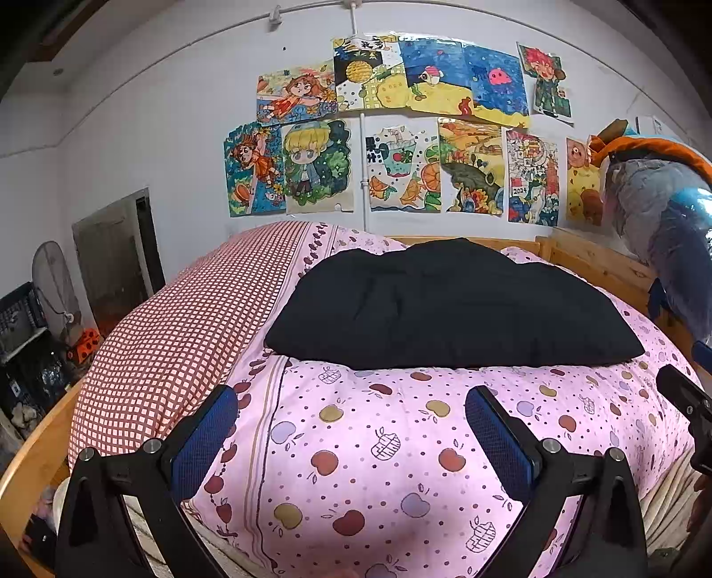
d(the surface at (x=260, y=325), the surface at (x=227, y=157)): 88.0 cm
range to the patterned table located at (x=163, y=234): no patterned table visible
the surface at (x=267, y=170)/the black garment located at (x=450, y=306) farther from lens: the surface at (x=267, y=170)
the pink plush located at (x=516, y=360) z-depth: pink plush not found
